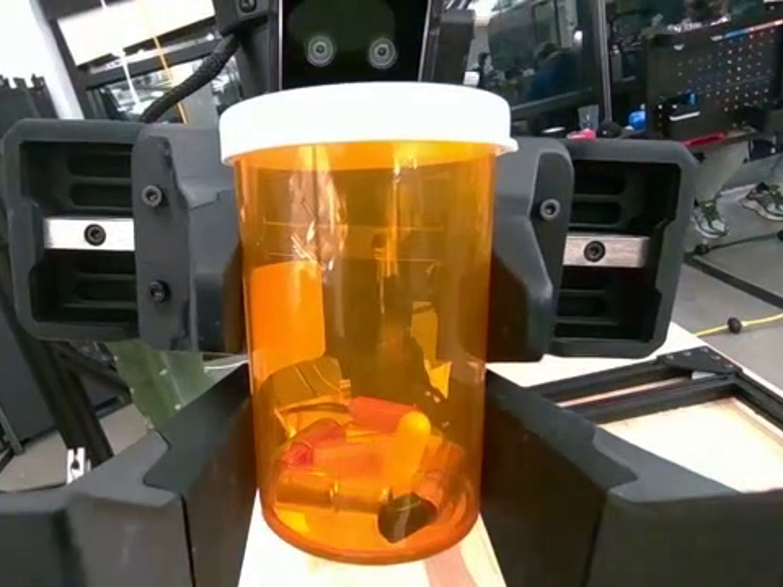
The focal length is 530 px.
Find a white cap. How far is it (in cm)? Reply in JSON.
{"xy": [376, 111], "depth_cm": 7.2}
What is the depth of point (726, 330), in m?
2.168
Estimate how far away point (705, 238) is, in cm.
288.5
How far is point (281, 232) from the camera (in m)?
0.079
